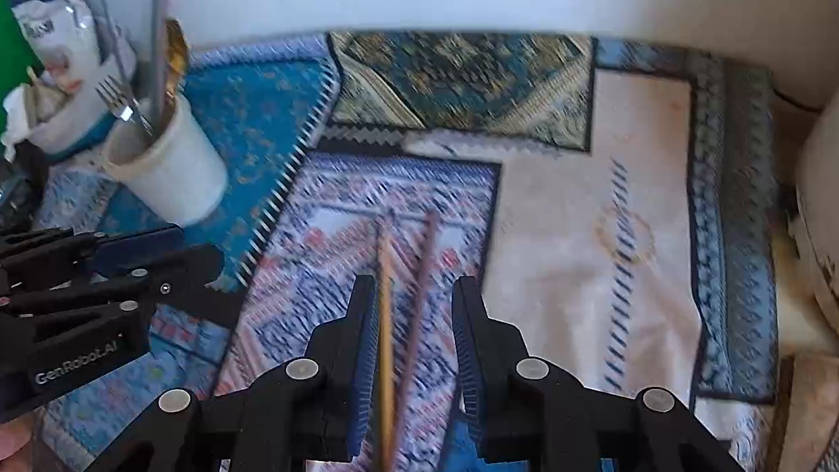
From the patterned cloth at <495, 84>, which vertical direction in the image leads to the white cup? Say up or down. down
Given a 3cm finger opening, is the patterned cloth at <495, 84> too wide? yes
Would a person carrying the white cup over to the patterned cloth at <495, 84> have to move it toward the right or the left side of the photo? right
